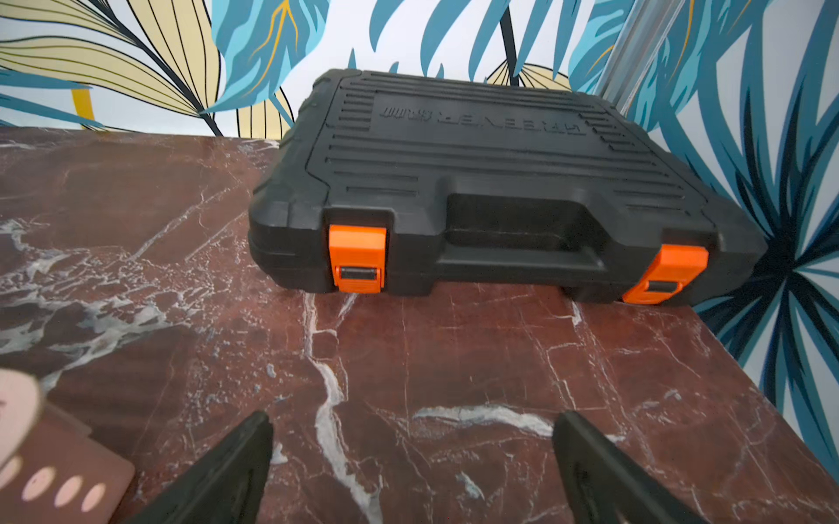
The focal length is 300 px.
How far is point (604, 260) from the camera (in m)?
0.21
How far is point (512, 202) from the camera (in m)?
0.21
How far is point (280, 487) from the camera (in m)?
0.15
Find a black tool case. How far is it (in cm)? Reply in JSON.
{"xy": [514, 184], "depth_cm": 22.0}
